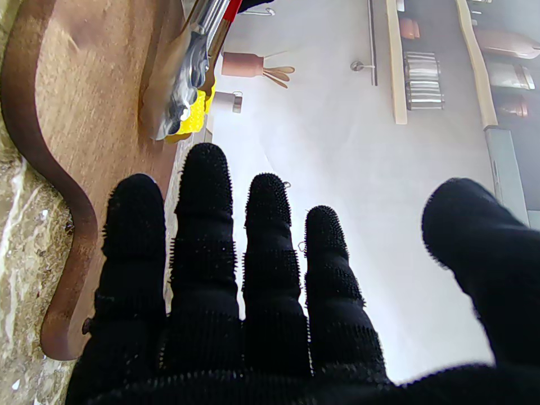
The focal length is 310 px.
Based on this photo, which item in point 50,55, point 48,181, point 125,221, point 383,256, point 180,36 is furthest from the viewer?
point 383,256

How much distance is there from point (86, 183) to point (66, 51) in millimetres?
70

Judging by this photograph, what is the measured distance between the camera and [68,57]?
155 millimetres

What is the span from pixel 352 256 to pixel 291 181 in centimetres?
20.4

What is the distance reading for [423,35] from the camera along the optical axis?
74.2cm

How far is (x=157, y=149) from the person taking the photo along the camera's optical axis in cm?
30.6

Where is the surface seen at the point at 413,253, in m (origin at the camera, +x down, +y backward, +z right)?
(0.105, -0.620, 0.294)

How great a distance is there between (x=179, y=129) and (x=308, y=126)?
47.1 cm

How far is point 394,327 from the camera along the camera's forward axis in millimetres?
584

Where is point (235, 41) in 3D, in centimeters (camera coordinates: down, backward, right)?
(-39.6, -75.8, -8.5)

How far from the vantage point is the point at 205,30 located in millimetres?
232

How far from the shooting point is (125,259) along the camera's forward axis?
3.42 inches

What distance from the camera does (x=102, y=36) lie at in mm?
186

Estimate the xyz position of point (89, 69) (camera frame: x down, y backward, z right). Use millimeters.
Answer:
(-75, -175, -102)

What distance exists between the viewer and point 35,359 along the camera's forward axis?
6.65 inches

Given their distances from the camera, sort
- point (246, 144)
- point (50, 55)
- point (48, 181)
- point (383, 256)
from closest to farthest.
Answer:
point (50, 55)
point (48, 181)
point (383, 256)
point (246, 144)

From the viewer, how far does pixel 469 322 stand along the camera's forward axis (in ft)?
1.920

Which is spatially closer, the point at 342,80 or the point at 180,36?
the point at 180,36

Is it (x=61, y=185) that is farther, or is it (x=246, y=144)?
(x=246, y=144)

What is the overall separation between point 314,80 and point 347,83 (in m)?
0.079

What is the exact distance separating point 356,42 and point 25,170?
0.778m

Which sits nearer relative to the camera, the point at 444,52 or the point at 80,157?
the point at 80,157

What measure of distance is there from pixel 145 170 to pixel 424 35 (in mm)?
778
